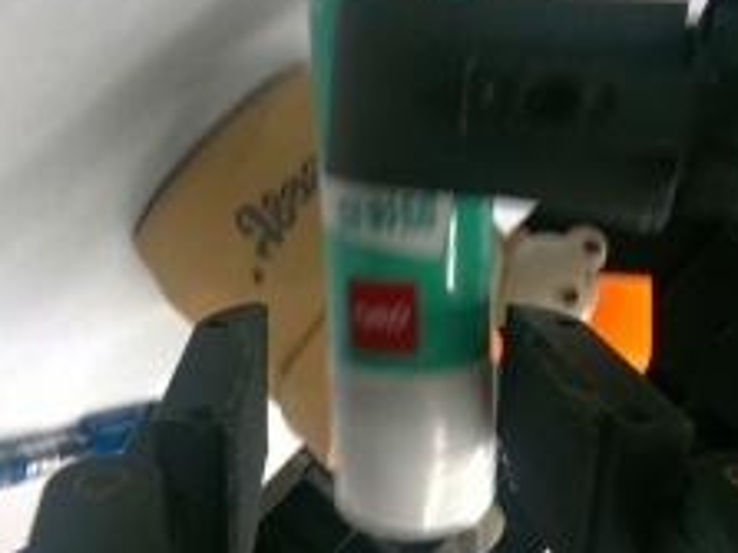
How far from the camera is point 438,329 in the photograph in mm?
101

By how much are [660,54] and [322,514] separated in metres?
1.632

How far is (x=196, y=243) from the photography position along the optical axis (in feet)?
0.574

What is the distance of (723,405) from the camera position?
1402 millimetres

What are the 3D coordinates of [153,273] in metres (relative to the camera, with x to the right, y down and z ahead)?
(-0.057, -0.001, 0.187)

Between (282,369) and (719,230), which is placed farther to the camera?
(719,230)

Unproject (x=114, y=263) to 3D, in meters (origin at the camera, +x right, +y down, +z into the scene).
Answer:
(-0.069, -0.003, 0.190)

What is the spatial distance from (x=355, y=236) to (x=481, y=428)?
0.033 m

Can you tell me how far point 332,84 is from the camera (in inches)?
3.51

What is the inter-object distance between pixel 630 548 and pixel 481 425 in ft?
0.135

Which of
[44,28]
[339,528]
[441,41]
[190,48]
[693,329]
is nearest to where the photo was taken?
[441,41]

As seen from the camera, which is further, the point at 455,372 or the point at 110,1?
the point at 110,1

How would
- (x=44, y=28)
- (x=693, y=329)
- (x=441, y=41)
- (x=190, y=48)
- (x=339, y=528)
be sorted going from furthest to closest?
(x=339, y=528) → (x=693, y=329) → (x=190, y=48) → (x=44, y=28) → (x=441, y=41)

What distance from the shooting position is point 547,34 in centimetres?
8.0

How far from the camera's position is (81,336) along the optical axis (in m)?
0.199

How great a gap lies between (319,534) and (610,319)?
1.516 metres

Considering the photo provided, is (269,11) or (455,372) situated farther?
(269,11)

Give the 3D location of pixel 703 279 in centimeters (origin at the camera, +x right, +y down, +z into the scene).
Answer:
(63.5, 0.9, 141.8)

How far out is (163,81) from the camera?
164 millimetres

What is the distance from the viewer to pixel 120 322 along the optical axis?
0.692 feet

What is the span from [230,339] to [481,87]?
0.141 feet

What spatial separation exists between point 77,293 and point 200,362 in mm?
115

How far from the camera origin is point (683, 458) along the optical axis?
63mm
